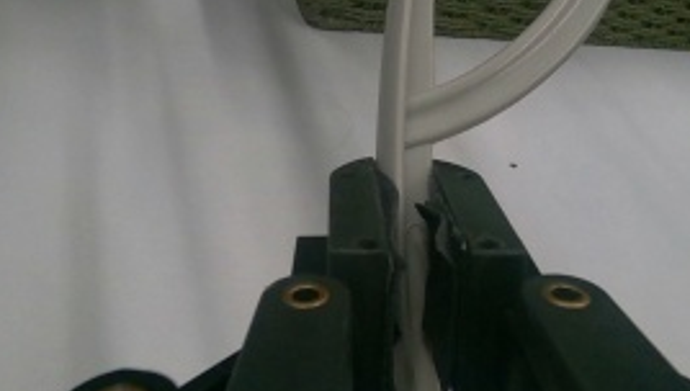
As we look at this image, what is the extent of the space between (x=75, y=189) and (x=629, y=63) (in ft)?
1.23

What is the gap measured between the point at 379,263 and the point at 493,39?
332mm

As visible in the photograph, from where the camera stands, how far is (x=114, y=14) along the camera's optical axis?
28.5cm

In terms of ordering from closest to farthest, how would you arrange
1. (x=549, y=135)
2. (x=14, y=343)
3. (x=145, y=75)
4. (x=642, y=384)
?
1. (x=642, y=384)
2. (x=14, y=343)
3. (x=145, y=75)
4. (x=549, y=135)

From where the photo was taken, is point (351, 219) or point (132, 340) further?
point (132, 340)

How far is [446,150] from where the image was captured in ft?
0.94

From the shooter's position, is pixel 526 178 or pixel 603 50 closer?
pixel 526 178

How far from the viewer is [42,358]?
0.572ft

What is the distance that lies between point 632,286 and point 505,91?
0.21 metres

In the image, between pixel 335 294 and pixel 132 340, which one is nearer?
pixel 335 294

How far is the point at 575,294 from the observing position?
7.0 cm

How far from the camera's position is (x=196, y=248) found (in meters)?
0.21

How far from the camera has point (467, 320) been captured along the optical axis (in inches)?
3.02

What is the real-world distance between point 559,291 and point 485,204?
0.02m

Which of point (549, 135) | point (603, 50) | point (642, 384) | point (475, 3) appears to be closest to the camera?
point (642, 384)

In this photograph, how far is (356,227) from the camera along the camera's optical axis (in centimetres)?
7.9

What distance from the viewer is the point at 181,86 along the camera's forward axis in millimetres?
265

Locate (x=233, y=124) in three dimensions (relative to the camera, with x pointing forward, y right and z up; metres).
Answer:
(0.258, -0.052, 0.033)

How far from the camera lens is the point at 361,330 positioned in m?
0.08

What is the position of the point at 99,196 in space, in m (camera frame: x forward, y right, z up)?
(0.216, -0.094, 0.000)

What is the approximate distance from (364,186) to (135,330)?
0.425 ft

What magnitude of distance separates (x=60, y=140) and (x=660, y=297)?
0.900 ft

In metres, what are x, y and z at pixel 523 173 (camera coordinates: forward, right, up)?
(0.292, 0.094, 0.012)
